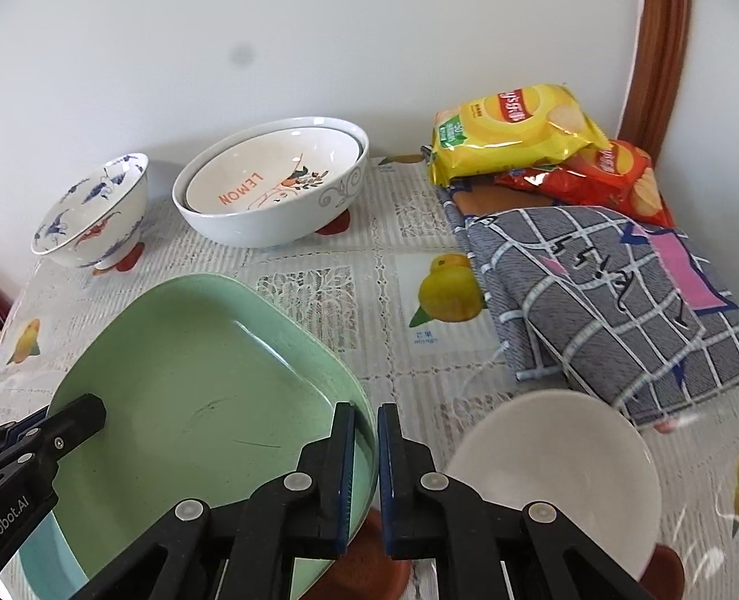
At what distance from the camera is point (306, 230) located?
0.291m

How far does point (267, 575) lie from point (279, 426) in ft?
0.301

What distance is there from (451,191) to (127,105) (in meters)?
0.419

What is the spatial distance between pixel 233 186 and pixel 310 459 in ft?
1.152

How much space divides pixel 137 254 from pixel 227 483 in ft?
1.097

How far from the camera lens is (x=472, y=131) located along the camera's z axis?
308mm

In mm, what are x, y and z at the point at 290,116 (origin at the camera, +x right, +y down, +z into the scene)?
(-97, -229, 385)

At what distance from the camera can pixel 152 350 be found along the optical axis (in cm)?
14.6

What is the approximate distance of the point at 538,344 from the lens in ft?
0.682

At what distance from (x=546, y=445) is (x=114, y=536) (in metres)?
0.219

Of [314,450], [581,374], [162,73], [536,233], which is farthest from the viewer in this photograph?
[162,73]

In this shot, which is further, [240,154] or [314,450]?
[240,154]

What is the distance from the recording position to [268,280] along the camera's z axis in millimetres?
284

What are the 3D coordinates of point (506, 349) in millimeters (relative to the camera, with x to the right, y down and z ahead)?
(96, 33, 228)

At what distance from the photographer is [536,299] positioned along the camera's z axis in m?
0.196

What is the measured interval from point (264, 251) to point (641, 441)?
0.326m

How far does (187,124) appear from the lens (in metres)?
0.362

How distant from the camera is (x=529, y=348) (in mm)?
207

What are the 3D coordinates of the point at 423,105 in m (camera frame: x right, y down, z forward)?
(0.069, -0.249, 0.392)

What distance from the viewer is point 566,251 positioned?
0.787 feet

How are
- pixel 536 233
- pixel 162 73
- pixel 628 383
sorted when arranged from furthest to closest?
1. pixel 162 73
2. pixel 536 233
3. pixel 628 383

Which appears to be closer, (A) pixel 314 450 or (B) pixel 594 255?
(A) pixel 314 450

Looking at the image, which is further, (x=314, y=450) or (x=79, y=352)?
(x=79, y=352)
